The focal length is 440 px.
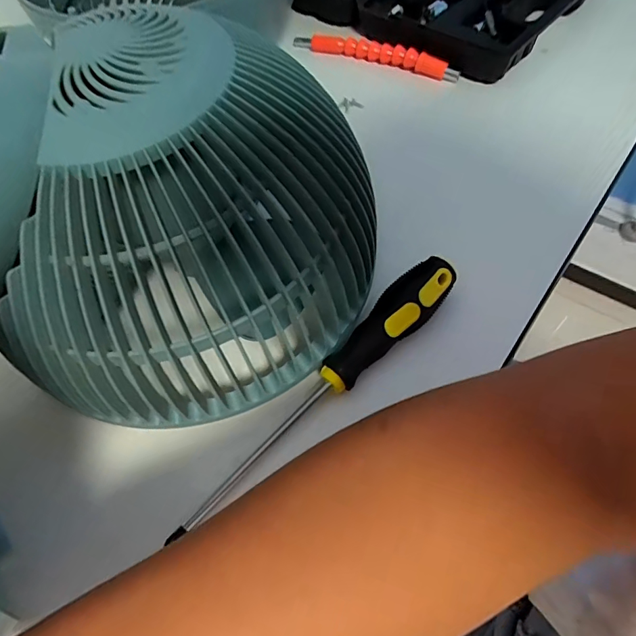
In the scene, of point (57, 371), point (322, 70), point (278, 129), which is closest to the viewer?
point (57, 371)

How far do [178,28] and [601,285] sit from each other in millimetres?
1309

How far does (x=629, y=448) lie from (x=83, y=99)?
0.242 m

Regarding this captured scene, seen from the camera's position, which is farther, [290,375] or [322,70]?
[322,70]

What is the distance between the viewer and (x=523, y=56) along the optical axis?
0.405 meters

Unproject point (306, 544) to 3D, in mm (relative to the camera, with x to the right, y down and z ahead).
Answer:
(-4, 69, 133)

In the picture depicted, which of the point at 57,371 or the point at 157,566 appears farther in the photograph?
the point at 57,371

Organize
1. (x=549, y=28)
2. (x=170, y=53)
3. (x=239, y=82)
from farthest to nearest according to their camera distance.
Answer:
(x=549, y=28) → (x=239, y=82) → (x=170, y=53)

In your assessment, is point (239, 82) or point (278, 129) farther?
point (278, 129)

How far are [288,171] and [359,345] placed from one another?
4.88 inches

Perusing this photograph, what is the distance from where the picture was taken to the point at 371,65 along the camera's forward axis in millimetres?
445

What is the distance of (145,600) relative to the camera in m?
0.126

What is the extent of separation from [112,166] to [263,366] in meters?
0.144

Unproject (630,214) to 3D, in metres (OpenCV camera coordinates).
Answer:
(0.794, -0.264, 1.120)

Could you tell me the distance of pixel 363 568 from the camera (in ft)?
0.435

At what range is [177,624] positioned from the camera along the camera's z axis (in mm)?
122

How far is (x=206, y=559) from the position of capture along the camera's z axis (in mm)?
134

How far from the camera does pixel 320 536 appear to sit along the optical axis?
0.442ft

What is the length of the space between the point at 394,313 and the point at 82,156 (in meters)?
0.172

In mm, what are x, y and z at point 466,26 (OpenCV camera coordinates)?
(148, -290, 439)

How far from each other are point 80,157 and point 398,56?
35.6cm

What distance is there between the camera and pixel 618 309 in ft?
3.943

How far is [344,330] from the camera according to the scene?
0.846 feet
